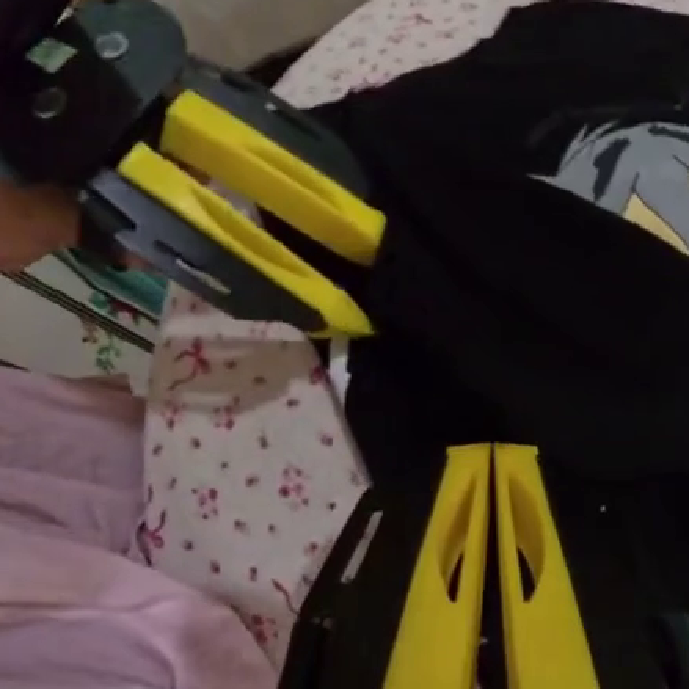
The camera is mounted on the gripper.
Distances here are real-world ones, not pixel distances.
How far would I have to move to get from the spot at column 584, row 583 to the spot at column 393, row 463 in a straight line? About 5.5 inches.
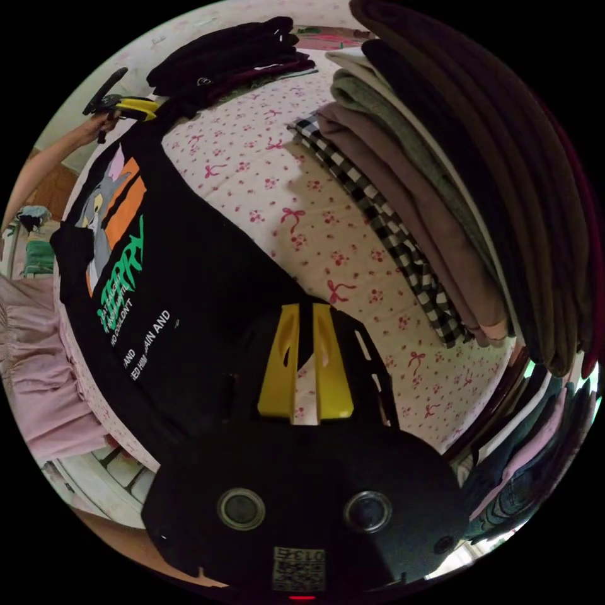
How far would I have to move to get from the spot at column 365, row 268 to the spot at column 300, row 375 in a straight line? About 5.9 inches.
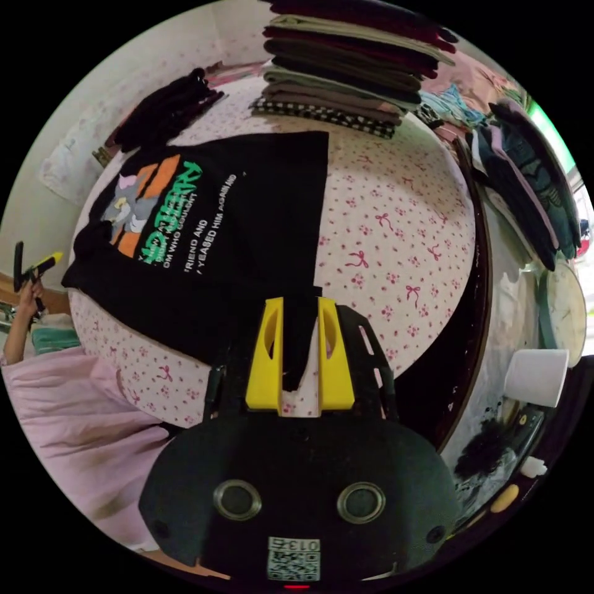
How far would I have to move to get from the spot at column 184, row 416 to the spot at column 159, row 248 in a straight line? About 11.2 inches.
